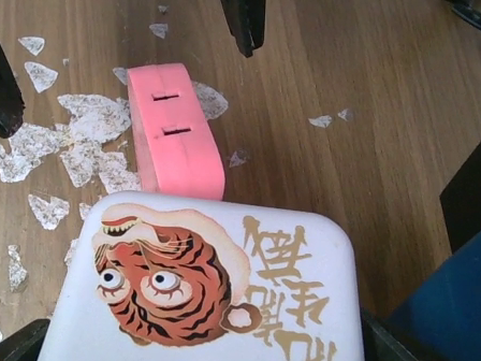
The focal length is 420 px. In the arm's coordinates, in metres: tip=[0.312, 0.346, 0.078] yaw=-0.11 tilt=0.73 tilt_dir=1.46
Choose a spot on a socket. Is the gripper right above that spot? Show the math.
Socket: at (177, 136)
Spot straight below the gripper: (208, 341)
Offset right in the picture ≈ -0.006 m
Offset up in the picture ≈ 0.049 m
Picture right, in the arm's axes = (cos(yaw), sin(yaw)) = (cos(-0.11), sin(-0.11)) = (0.994, -0.110)
Picture up, in the arm's axes = (-sin(yaw), cos(yaw)) = (0.110, 0.994)
Move = offset right × picture right + offset up × picture up = -0.006 × (0.994, -0.110) + 0.049 × (0.110, 0.994) = (-0.001, 0.049) m
New position = tip + move = (0.312, 0.346) + (-0.001, 0.049) = (0.311, 0.395) m
Length of the move = √((-0.001)² + 0.049²) = 0.049 m
Lined up (within 0.02 m)? 0.049 ≥ 0.02, so no
